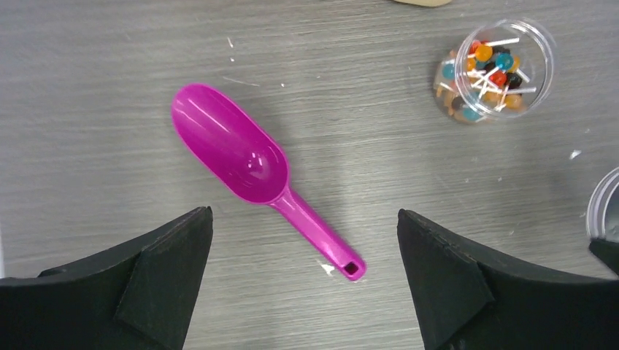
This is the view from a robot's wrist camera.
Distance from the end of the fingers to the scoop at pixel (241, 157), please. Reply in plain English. Right now, the scoop at pixel (241, 157) is 0.157 m from the gripper tips.
